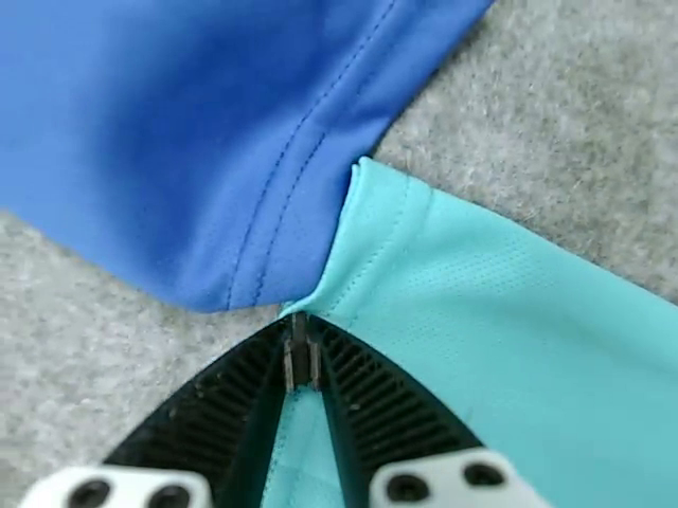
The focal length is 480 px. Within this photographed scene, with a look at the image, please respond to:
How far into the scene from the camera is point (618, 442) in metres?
0.134

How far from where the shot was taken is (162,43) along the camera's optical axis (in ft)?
0.307

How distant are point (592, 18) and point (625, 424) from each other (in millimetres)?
112

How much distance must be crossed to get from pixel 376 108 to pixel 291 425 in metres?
0.084

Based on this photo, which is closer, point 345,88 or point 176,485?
point 176,485

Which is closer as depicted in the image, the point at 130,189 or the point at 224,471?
the point at 224,471

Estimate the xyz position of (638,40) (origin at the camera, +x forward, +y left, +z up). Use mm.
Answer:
(132, -85, 57)

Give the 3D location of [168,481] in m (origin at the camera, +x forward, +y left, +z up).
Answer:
(0.073, 0.024, -0.035)

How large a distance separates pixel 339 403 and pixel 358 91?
0.072m

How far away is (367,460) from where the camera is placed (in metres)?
0.081

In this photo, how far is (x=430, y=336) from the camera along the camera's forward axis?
129 mm

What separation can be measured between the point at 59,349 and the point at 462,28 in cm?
12.8

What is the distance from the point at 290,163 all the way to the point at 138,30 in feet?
0.138

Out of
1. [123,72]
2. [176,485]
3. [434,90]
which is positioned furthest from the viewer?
[434,90]

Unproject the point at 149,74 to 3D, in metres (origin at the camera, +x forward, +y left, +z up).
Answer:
(0.095, 0.035, 0.034)

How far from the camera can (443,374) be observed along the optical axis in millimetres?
131

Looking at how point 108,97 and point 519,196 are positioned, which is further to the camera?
point 519,196

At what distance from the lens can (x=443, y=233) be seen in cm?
12.2

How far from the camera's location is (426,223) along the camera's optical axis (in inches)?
4.75

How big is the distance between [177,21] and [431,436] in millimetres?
90

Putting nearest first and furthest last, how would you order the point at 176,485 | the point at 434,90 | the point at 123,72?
the point at 176,485
the point at 123,72
the point at 434,90

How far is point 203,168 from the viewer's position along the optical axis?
11.1cm

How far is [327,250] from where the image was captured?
0.391 feet
